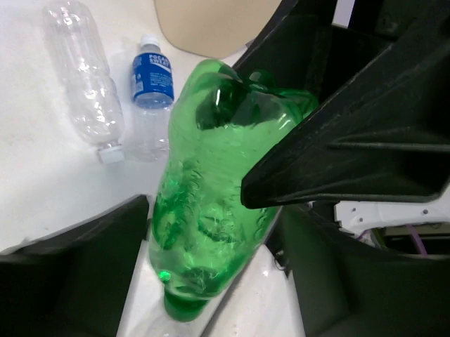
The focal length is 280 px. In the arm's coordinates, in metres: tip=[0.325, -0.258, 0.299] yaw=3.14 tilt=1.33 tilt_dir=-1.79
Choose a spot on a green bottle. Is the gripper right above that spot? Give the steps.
Green bottle: at (228, 119)
Spot straight below the gripper: (213, 201)
Error right in the picture ≈ -0.033 m (as if seen from straight overhead; perspective puts the point's pixel right of the landing spot)
Error up in the picture ≈ 0.016 m
Picture right, in the arm's axes = (cos(yaw), sin(yaw)) = (cos(3.14), sin(3.14)) = (-1.000, 0.002)
Picture up, in the arm's axes = (-sin(yaw), cos(yaw)) = (-0.002, -1.000)
Move = error right × picture right + error up × picture up = -0.033 × (-1.000, 0.002) + 0.016 × (-0.002, -1.000) = (0.033, -0.016) m
Target = tip + move = (0.325, -0.258) + (0.033, -0.016) = (0.358, -0.274) m
Length of the move = √(0.033² + (-0.016)²) = 0.037 m
Lined up (within 0.02 m)? 0.037 ≥ 0.02, so no
